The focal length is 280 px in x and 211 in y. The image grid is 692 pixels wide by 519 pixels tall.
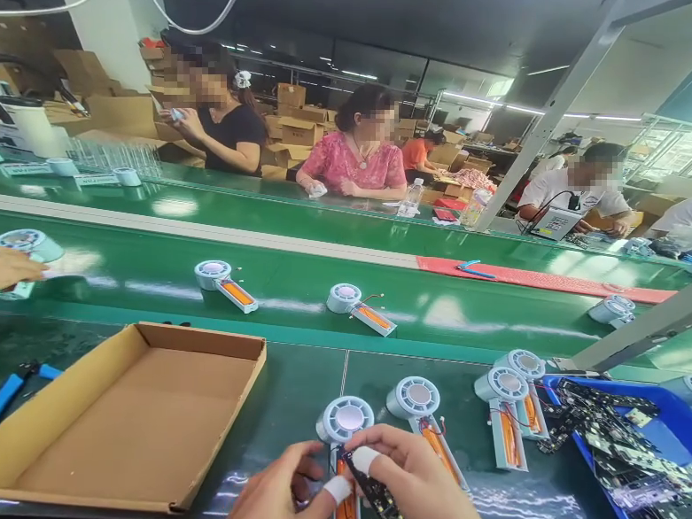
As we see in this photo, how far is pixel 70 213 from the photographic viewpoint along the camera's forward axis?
75.6 cm

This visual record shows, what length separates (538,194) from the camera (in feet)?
4.83

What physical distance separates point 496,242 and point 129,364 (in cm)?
125.9

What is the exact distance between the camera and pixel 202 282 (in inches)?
21.96

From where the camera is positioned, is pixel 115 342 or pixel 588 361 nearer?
pixel 115 342

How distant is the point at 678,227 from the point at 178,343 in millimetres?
2095

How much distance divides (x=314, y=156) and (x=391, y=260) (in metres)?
0.77

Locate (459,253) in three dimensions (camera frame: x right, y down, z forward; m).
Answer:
(0.545, -0.041, 1.286)

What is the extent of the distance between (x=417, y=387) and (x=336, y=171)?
1129 millimetres

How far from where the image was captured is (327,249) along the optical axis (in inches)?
30.05

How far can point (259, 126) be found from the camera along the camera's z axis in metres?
1.35

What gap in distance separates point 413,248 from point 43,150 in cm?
140.0

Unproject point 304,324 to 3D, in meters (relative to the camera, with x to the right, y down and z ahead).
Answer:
(-0.075, 0.160, 0.516)

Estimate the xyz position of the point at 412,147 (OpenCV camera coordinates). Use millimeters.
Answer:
(700, -1541, 2892)

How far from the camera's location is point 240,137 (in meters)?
1.36

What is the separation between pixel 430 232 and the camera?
114.2 cm

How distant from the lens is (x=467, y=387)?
1.383 ft

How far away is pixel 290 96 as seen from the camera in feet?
14.26

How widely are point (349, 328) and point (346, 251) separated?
1.048 ft
